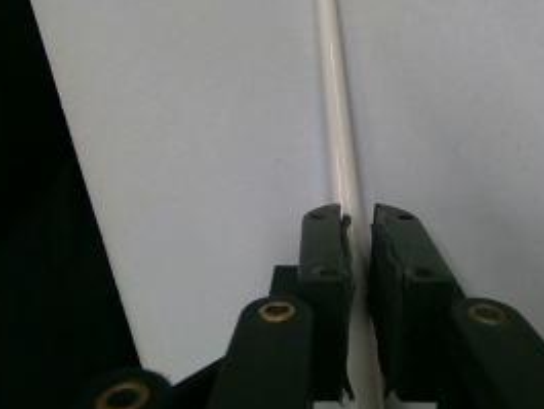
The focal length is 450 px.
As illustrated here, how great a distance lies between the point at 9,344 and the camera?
0.184 metres

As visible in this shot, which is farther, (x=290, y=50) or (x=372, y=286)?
(x=290, y=50)

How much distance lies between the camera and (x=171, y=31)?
0.484ft

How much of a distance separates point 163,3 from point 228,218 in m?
0.082

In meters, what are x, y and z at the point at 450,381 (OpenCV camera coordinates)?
(0.028, 0.028, 0.067)

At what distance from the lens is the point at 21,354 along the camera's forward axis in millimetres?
182

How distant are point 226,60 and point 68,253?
0.349 ft

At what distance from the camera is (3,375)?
0.181 m

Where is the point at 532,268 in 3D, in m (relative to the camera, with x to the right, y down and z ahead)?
(0.063, 0.015, 0.102)

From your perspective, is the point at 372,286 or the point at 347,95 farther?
the point at 347,95

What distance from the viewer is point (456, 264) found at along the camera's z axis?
0.106m

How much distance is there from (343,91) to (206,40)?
1.91 inches

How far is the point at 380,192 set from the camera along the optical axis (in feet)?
0.380

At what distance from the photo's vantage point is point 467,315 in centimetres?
6.3

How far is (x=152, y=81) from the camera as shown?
0.142m

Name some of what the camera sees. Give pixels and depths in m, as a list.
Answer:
- pale table (542, 216): 0.105 m
- thin white chopstick (341, 116): 0.125 m

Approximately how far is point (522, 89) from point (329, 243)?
0.079 meters

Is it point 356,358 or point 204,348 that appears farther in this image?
point 204,348
